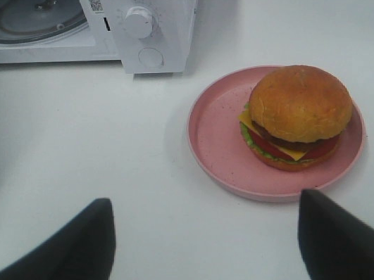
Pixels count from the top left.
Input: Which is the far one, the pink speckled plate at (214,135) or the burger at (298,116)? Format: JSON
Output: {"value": "pink speckled plate"}
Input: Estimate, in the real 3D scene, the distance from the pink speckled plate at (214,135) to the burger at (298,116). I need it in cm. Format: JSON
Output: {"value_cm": 13}
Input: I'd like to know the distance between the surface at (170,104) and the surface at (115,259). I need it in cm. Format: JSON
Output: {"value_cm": 22}
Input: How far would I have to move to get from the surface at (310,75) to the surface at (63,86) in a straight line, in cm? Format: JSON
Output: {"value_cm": 37}
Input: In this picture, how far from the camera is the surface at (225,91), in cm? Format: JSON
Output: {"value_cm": 49}
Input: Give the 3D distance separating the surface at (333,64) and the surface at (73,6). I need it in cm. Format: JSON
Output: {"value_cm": 42}
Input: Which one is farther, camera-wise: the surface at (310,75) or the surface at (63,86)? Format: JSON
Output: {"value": "surface at (63,86)"}
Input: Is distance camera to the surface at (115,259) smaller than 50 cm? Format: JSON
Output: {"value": true}
